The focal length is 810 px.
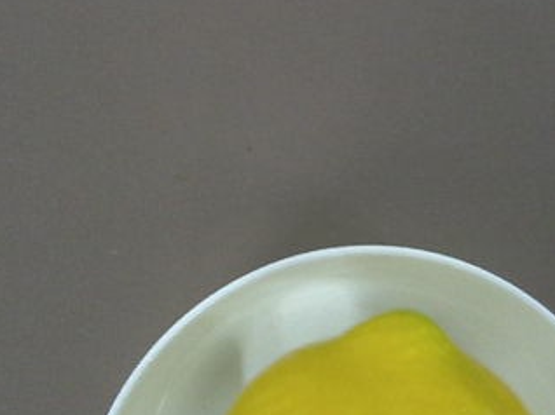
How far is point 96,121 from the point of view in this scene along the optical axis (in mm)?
219

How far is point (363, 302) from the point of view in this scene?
20.4 cm

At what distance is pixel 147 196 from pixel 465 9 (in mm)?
100

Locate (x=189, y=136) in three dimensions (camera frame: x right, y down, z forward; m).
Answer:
(-0.024, -0.019, 0.218)

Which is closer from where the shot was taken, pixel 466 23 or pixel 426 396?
pixel 426 396

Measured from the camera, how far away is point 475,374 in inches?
7.29

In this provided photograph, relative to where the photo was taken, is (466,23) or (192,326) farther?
(466,23)

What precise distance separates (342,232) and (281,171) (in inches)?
0.91

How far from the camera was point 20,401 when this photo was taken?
219 mm

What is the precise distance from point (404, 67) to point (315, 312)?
0.070 meters

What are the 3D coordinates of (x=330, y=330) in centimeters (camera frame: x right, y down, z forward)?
(1.3, 3.0, 20.5)

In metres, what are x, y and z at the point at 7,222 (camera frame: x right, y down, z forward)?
(-0.072, 0.004, 0.219)

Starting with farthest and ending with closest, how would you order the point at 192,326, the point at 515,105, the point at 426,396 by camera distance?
the point at 515,105 → the point at 192,326 → the point at 426,396

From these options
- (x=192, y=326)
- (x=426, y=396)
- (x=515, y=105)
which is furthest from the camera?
(x=515, y=105)

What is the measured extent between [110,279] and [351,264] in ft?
0.214

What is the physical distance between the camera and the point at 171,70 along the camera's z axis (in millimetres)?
219

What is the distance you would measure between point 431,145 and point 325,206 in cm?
3.3

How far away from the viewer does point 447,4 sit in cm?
21.8

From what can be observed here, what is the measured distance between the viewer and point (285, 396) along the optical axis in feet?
0.574

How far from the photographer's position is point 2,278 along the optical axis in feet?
0.720

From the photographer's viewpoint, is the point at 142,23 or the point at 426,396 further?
the point at 142,23

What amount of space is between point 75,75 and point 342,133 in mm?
74

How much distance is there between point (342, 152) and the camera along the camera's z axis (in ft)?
0.715
